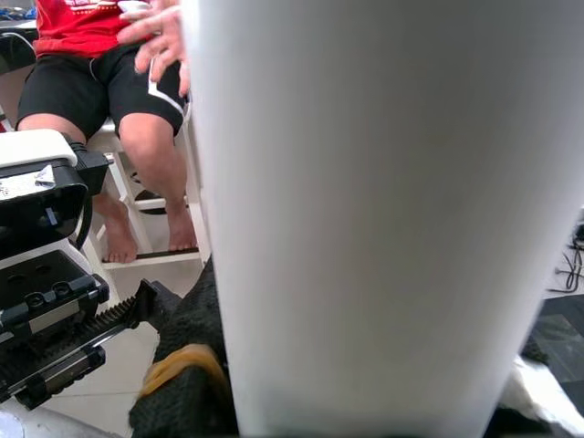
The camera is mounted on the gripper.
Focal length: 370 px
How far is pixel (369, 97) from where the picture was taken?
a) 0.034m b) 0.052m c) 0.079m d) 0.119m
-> b)
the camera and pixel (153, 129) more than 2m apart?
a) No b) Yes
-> a)
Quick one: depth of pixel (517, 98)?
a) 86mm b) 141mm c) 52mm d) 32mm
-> c)
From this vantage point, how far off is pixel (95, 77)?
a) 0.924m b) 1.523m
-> a)
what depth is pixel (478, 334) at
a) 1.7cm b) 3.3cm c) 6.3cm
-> c)
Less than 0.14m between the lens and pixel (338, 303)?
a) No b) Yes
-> b)
